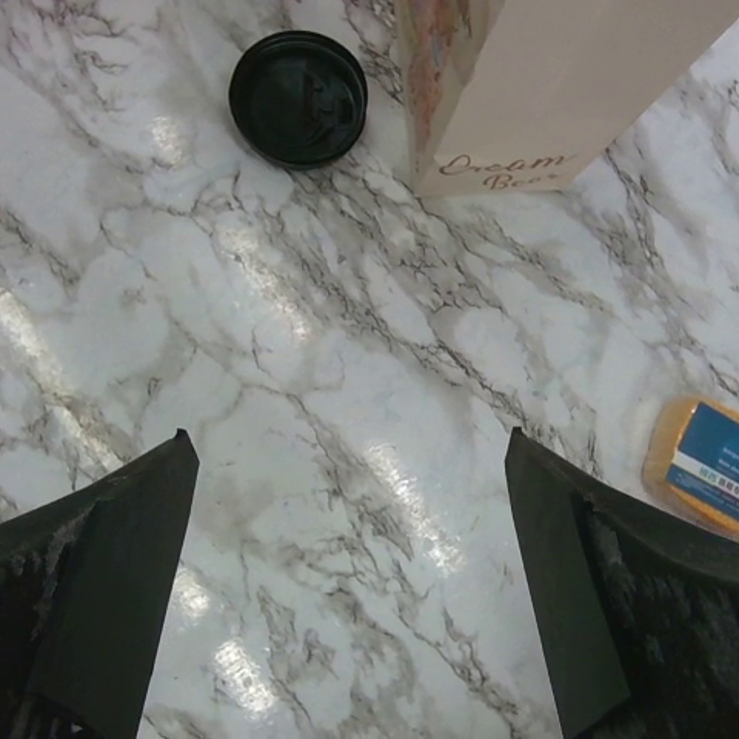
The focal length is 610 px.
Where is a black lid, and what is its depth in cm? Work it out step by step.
Location: (299, 85)
Opposite edges: (298, 31), (298, 168)
Span in the image = 168 - 31 = 137 px
Actual span ≈ 9.5 cm
Distance = focal length * actual span / span in the image = 610 * 9.5 / 137 = 42.3 cm
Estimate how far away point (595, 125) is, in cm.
34.8
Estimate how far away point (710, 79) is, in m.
0.475
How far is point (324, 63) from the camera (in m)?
0.420
